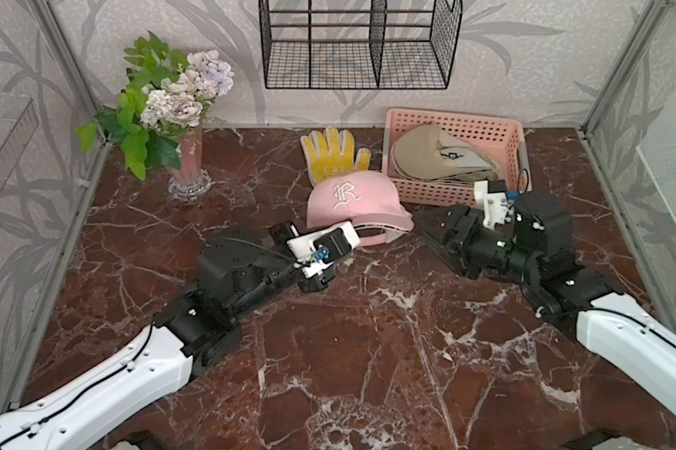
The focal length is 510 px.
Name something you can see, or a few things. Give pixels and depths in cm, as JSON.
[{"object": "purple white flower bouquet", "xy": [168, 93], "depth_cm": 85.2}, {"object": "pink glass vase", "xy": [190, 183], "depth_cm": 108.6}]
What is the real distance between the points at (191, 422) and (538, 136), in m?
0.960
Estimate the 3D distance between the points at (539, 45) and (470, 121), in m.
0.213
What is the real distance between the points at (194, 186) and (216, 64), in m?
0.286
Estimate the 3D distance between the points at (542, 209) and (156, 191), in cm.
79.7
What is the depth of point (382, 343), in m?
0.898
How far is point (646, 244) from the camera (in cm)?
108.0
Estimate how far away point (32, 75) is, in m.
1.005
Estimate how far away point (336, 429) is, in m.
0.811
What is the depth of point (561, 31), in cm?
108.3
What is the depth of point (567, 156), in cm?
119.0
